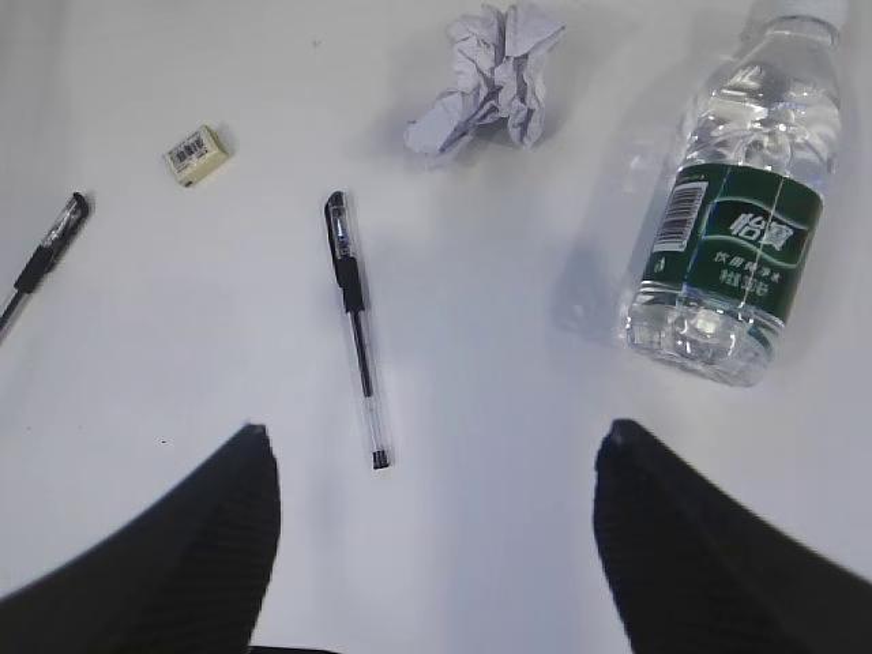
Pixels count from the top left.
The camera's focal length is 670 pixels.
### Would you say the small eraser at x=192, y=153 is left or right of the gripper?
Left

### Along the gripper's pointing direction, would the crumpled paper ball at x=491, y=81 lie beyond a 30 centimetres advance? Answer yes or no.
No

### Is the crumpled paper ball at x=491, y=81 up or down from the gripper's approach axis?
Up

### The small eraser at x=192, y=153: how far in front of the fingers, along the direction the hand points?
29.7 centimetres

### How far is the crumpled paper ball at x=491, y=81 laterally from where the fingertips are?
Right: 3.3 centimetres

